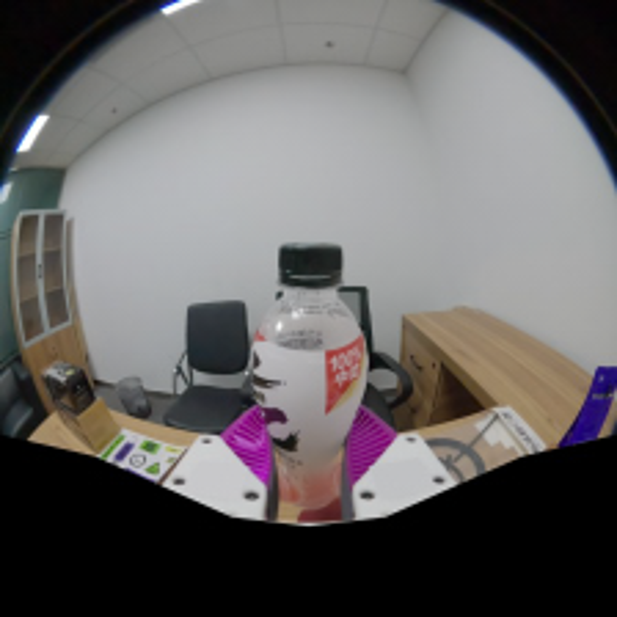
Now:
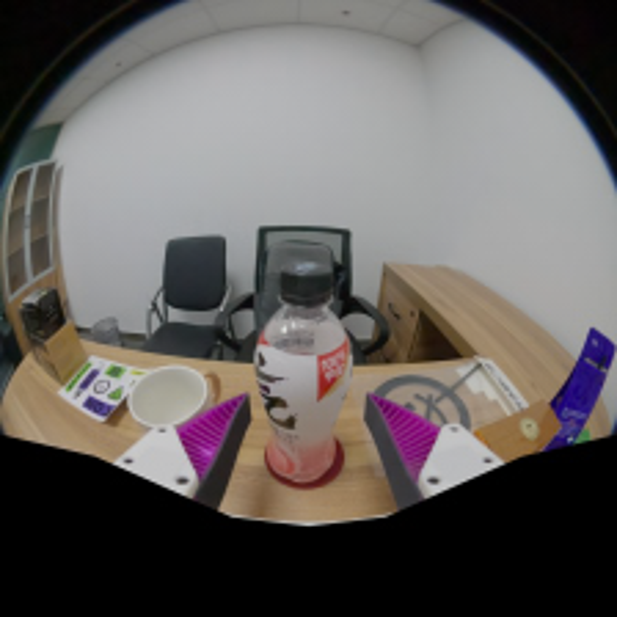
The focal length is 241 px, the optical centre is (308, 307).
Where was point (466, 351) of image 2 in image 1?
[486, 402]
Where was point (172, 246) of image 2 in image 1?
[192, 312]
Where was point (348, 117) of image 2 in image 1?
[351, 166]
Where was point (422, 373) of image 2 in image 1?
[442, 434]
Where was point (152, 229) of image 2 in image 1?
[171, 293]
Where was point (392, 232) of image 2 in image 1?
[407, 280]
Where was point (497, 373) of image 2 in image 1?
[514, 419]
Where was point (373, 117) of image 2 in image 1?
[374, 162]
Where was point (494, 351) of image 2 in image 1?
[513, 396]
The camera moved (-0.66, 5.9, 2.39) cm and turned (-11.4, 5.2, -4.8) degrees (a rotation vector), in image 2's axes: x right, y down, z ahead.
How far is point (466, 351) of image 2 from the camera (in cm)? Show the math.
Match in image 1: (486, 402)
Lens distortion: too large to triangulate
Depth by eye ≈ 45.2 cm
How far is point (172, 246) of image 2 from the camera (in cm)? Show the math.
Match in image 1: (192, 312)
Lens distortion: too large to triangulate
Depth by eye ≈ 112.3 cm
